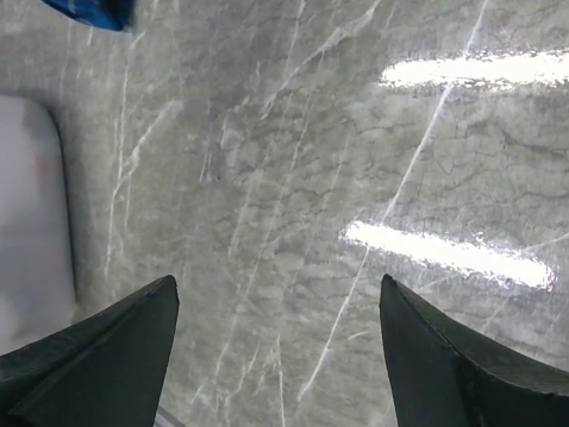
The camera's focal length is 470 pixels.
Which is farther out, the spot at column 252, row 93 or the spot at column 60, row 233?
Answer:
The spot at column 60, row 233 is the more distant one.
Of the spot at column 249, row 308 and the spot at column 81, row 131, which has the smaller depth?
Answer:
The spot at column 249, row 308 is nearer.
Distance of the spot at column 250, row 396 from camera < 0.24 m? Reply YES or NO.
Answer:
NO
Check whether the distance from the camera to the spot at column 218, row 280 exceeds 0.2 m. Reply YES or NO.
Answer:
YES
Estimate depth: the spot at column 456, row 192. [metres]
Answer:
Roughly 0.229 m.
What's the straight distance from the spot at column 252, row 93 over to the spot at column 81, row 131, in metres?
Answer:
I'd say 0.277 m.
